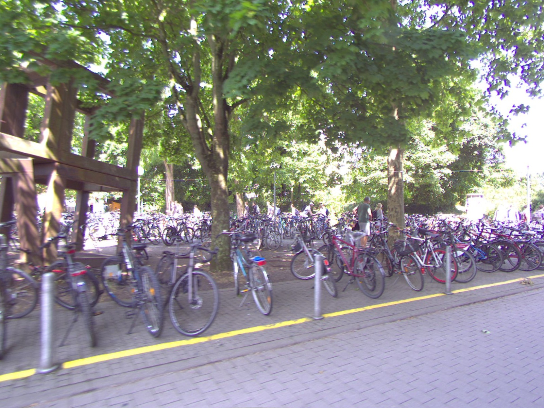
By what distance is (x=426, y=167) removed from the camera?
25.5 meters

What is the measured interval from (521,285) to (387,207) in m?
3.91

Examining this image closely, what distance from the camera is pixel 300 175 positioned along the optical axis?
25537mm

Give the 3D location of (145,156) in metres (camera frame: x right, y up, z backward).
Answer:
(-11.46, 4.13, -29.80)

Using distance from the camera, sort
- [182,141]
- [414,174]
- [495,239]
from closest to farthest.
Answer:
[495,239] → [182,141] → [414,174]

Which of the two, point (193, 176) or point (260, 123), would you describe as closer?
point (260, 123)

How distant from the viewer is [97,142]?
4.56 m

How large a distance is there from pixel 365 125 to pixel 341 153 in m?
10.3

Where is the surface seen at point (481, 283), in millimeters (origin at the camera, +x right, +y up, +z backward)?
(4206, -1532, -6926)

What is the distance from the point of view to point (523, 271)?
8271 millimetres

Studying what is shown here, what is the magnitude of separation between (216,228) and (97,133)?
3.36 meters

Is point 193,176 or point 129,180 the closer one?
point 129,180

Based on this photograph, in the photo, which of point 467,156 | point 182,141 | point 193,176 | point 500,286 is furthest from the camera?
point 193,176

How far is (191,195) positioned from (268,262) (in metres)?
27.2

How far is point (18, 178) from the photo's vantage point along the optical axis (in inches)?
246

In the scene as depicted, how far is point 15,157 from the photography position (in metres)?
6.99

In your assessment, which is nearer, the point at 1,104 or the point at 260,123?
the point at 260,123

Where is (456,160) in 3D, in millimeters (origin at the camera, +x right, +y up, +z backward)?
(14005, 3176, -26151)

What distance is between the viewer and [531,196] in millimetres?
30447

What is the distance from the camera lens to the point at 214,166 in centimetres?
731

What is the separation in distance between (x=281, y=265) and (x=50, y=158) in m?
5.61

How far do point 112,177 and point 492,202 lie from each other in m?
29.5

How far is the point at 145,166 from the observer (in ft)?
98.3
